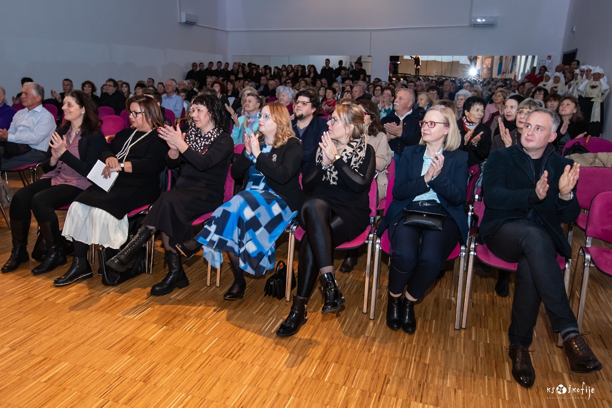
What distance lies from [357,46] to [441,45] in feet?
8.87

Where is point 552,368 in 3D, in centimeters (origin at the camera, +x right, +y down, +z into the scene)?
(131, 88, 236)

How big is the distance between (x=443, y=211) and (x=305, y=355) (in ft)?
3.98

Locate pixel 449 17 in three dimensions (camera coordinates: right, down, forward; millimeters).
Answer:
(4353, -5652, 13414)

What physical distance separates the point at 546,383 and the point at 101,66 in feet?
40.3

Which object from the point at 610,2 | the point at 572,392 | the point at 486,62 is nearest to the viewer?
the point at 572,392

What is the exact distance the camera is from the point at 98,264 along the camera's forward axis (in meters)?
3.58

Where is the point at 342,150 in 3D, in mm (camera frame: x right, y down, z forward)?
(242, -352, 2893)

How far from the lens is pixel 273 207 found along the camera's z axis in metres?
2.97

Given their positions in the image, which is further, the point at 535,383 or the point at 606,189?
the point at 606,189

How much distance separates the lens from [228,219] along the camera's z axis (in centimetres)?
291

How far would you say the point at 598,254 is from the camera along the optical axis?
2.60m

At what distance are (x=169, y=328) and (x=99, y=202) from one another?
3.66 feet

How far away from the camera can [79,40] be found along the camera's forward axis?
10867 mm

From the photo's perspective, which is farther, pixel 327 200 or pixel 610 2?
pixel 610 2

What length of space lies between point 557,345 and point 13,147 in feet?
16.5

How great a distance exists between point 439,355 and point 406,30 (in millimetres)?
13432

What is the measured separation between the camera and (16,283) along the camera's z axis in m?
3.18

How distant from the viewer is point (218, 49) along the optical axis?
16.1 meters

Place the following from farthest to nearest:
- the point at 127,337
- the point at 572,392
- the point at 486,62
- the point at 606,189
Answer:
the point at 486,62
the point at 606,189
the point at 127,337
the point at 572,392

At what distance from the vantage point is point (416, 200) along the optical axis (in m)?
2.86

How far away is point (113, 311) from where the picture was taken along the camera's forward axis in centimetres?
286

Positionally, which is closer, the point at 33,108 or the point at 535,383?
the point at 535,383
